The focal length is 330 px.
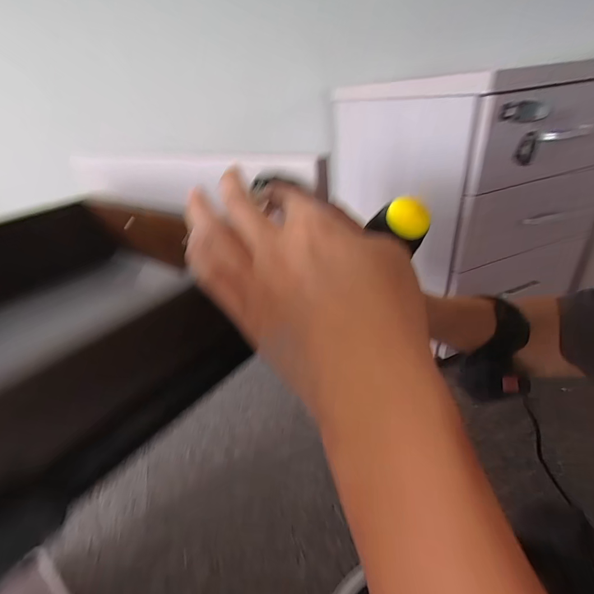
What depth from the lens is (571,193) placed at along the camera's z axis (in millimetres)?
573

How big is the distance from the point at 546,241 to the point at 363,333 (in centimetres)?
64.3

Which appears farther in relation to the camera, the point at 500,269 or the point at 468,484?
the point at 500,269

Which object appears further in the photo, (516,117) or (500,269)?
(500,269)

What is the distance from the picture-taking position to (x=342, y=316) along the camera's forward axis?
133mm

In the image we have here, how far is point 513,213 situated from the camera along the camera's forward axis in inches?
21.52

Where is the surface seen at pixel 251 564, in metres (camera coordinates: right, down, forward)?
(-0.062, 0.361, 0.451)

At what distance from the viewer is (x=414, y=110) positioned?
1.714ft

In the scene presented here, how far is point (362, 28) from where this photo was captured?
46.6 centimetres

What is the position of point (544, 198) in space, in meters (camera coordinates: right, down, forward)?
(0.414, -0.164, 0.558)

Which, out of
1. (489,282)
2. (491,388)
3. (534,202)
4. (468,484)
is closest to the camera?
(468,484)

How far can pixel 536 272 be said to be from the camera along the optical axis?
639mm

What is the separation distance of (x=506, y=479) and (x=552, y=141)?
1.685ft

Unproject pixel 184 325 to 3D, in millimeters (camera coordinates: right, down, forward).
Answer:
(-63, 16, 187)

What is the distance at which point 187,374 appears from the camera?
0.609ft

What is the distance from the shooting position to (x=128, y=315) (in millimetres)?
178

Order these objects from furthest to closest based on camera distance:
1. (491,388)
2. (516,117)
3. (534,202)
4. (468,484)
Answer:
(534,202) > (516,117) > (491,388) > (468,484)

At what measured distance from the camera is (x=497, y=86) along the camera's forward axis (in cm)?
42.4

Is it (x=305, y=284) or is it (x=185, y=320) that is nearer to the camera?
(x=305, y=284)

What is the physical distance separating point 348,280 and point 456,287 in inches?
20.28

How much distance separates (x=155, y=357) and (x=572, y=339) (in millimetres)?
373

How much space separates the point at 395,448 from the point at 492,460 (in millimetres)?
543

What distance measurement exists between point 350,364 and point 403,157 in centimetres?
61.2
